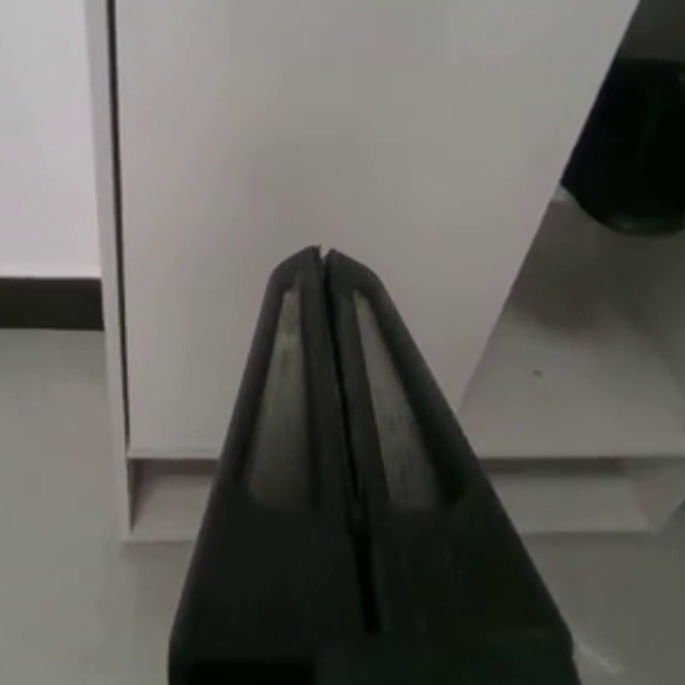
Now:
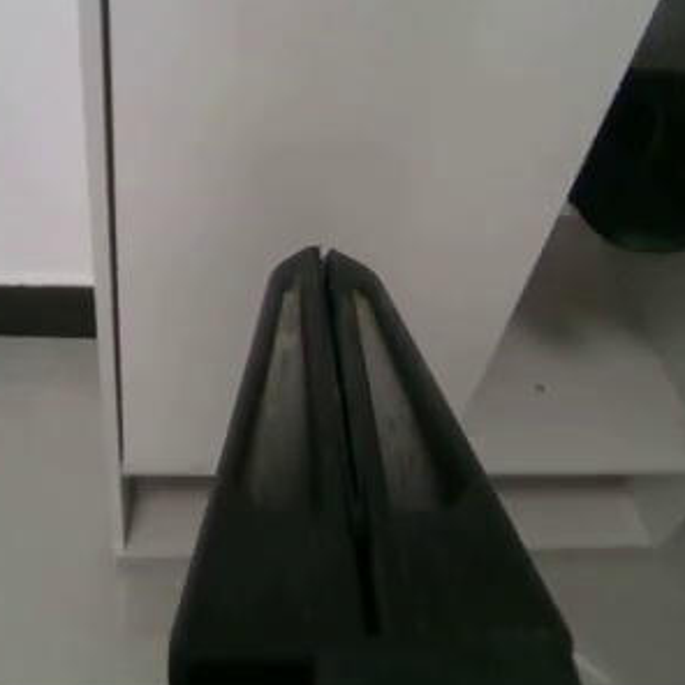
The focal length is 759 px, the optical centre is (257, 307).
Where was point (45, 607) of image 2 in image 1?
[53, 592]
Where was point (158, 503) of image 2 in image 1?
[164, 487]
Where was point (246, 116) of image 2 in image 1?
[246, 105]
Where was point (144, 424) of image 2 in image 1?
[150, 409]
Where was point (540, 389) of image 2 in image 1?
[538, 375]
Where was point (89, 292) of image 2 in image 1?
[96, 284]
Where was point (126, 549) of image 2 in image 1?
[132, 533]
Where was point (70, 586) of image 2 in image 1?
[78, 571]
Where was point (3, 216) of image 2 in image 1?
[8, 209]
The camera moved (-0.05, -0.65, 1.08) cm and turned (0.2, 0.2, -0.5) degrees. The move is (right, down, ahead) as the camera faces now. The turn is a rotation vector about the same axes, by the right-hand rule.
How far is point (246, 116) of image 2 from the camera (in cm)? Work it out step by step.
Match in image 1: (246, 105)
Lens distortion: small
Without the rotation = (246, 105) rotated by (-0.2, -0.2, 0.5) degrees = (245, 108)
Shift in y = 108 - 116 = -8 px, too small to triangulate
Estimated depth ≈ 33.1 cm
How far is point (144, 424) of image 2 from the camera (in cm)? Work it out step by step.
Match in image 1: (150, 409)
Lens distortion: small
Without the rotation = (150, 409) rotated by (-0.2, -0.2, 0.5) degrees = (146, 411)
Shift in y = 411 - 424 = -13 px
Pixels from centre = 411 - 307 = 104 px
Depth = (focal length * move down - pixels from centre * move ahead) / shift = (759 * (-0.65) - 104 * 1.08) / (-13) = (-493.35 - 112.32) / (-13) = -605.67 / (-13) = 46.6 cm
